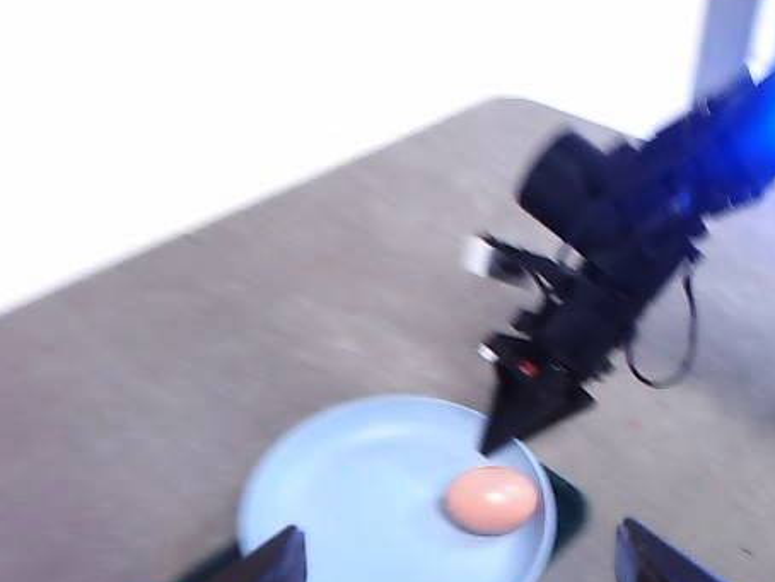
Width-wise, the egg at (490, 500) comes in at 6.8 centimetres.
